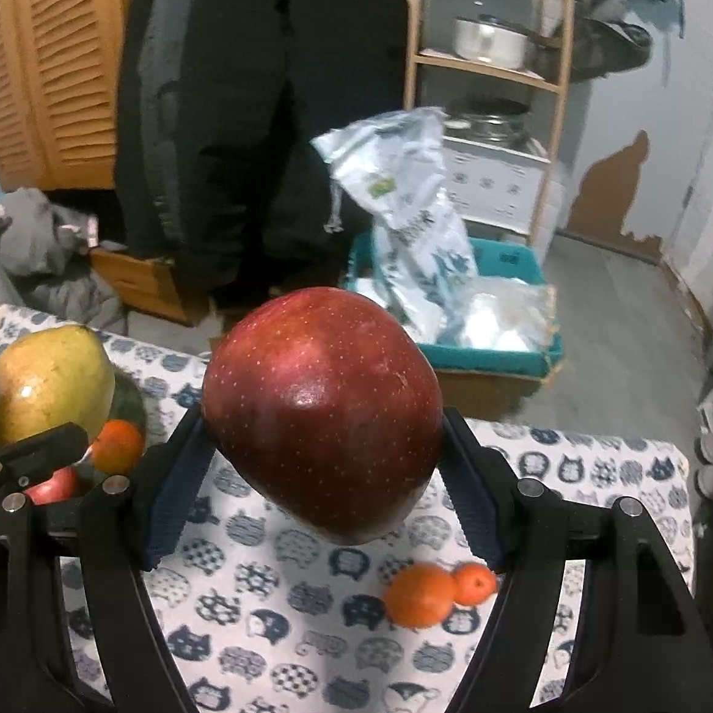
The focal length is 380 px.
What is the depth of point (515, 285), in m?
0.502
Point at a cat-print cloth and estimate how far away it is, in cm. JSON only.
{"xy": [278, 592], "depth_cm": 27.8}
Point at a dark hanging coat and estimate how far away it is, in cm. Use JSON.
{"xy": [248, 104], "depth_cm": 48.3}
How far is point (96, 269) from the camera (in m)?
0.975
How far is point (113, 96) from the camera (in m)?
0.583
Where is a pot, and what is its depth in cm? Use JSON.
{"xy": [492, 40], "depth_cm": 50.1}
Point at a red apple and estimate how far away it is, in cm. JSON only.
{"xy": [321, 415], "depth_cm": 8.5}
